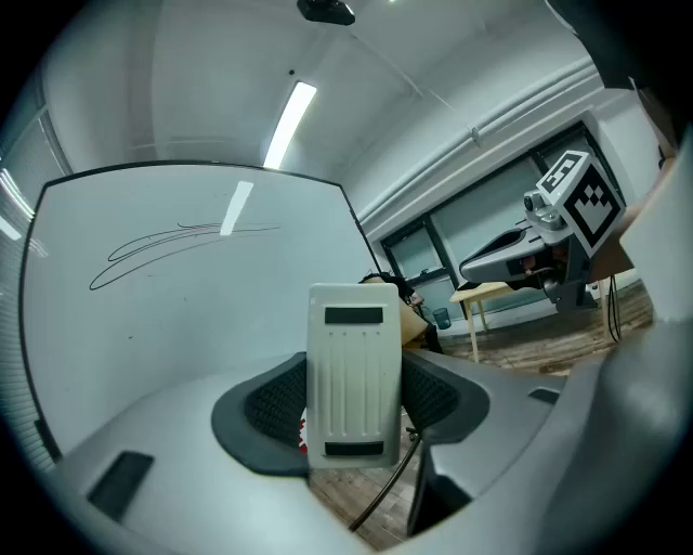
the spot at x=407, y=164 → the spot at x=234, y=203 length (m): 2.277
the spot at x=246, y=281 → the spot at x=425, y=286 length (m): 3.329
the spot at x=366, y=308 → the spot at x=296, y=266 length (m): 0.444
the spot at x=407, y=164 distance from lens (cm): 189.6
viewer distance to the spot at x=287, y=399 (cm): 6.3
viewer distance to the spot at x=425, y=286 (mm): 3142
